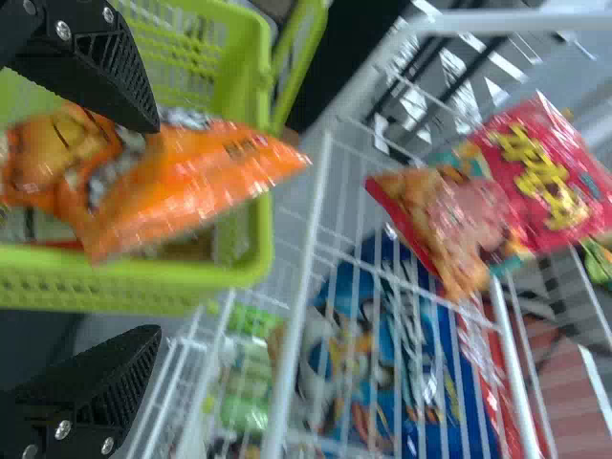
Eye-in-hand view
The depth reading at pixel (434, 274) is 0.391 m.
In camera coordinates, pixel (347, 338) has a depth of 0.458 m.
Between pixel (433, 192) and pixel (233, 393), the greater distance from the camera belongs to pixel (233, 393).
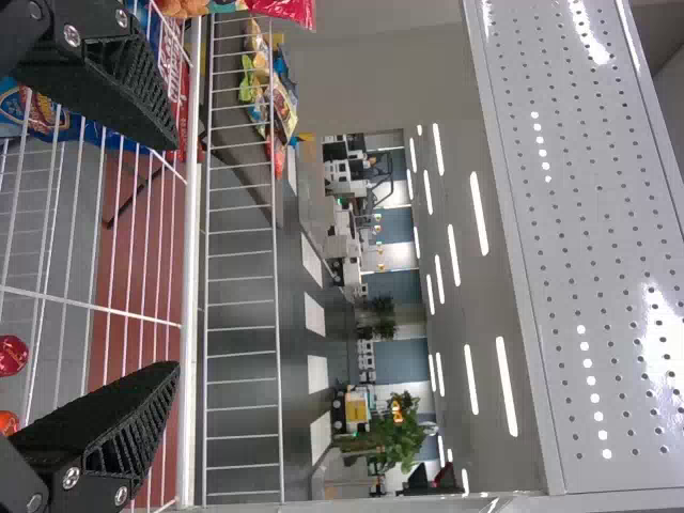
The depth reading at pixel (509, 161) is 0.459 m.
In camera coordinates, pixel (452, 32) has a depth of 1.891 m.
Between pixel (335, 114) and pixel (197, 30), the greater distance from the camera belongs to pixel (335, 114).
